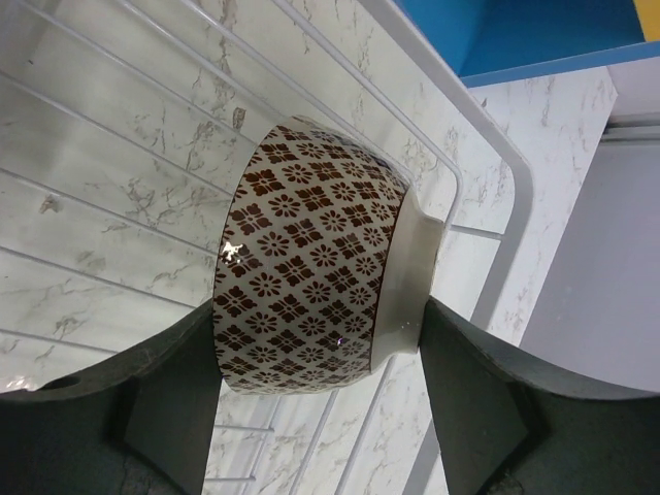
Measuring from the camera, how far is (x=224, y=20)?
20.9 centimetres

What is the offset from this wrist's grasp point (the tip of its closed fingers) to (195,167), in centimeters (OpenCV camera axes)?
(-6.9, -6.4, 6.5)

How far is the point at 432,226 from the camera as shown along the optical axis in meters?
0.14

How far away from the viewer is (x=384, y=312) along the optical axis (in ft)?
0.41

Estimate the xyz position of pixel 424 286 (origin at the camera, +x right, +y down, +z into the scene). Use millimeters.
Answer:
(32, 13, 134)

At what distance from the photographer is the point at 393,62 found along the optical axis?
0.28 metres

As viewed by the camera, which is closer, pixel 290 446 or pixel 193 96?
pixel 193 96

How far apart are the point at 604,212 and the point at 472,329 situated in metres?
0.52

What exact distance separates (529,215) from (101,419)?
7.64 inches

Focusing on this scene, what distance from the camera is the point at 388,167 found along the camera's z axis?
0.15m

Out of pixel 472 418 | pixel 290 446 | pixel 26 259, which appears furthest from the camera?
pixel 290 446

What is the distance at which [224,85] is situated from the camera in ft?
0.70

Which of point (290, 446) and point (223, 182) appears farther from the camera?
point (290, 446)

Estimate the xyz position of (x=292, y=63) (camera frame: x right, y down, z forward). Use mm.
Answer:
(-21, -108, 235)

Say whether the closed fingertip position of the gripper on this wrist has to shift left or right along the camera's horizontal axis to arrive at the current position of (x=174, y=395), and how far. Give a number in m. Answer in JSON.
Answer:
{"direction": "left", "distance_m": 0.033}

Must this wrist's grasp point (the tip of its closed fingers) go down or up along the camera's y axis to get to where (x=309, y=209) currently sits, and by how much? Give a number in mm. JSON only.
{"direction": "up", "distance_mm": 32}

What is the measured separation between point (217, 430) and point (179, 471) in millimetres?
170

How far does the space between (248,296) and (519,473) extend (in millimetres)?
77

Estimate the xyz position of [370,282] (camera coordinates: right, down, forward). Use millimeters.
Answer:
(13, 10, 120)

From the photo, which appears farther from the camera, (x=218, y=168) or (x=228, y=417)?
(x=228, y=417)

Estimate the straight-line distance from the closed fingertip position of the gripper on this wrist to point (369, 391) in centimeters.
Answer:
20.3

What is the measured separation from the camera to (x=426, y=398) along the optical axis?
373mm

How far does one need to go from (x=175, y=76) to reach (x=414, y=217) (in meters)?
0.14

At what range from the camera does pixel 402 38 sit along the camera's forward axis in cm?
13.8

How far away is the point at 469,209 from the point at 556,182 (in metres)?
0.16

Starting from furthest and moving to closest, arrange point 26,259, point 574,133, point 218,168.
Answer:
point 574,133 > point 218,168 > point 26,259

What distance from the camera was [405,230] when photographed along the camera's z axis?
0.429ft
